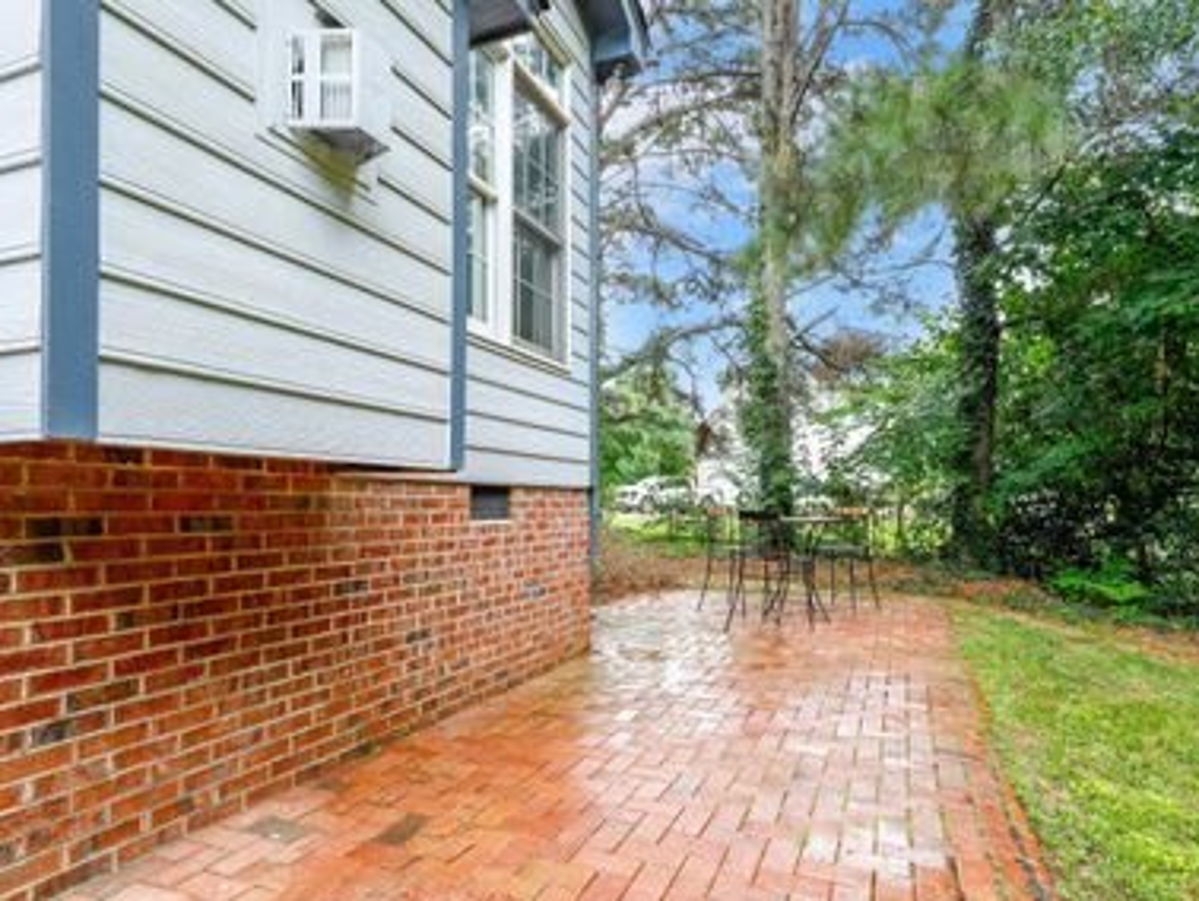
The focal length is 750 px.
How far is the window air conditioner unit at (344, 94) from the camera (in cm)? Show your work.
Endpoints: (358, 29), (359, 160)
Real size ≈ 33.8 cm
Size in the image = sqrt((359 - 358)^2 + (160 - 29)^2) = 131 px
Depth = focal length * real size / size in the image = 750 * 33.8 / 131 = 193.5 cm
